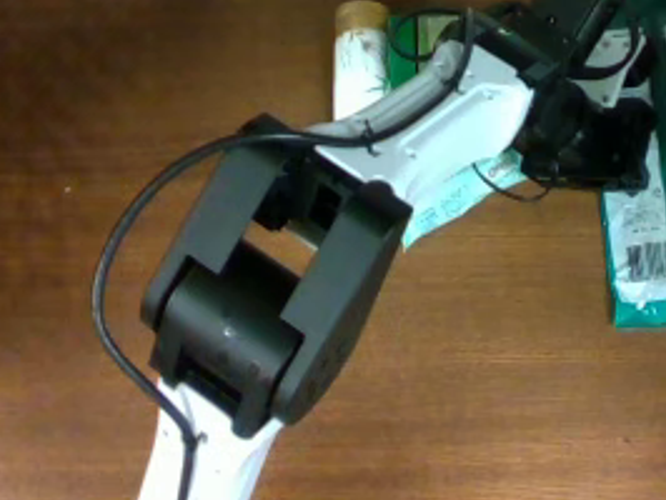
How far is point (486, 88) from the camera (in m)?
0.652
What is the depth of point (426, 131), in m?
0.592
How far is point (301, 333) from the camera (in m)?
0.525
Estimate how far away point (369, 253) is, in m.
0.514
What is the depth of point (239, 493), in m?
0.618
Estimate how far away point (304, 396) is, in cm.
52.7
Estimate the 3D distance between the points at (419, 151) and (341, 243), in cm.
7.6
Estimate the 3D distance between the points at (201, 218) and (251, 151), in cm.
4.0
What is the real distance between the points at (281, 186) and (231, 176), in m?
0.038
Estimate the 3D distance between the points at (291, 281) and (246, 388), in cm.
5.3
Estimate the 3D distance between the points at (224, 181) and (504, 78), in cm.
19.6
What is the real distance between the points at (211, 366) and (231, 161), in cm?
9.9
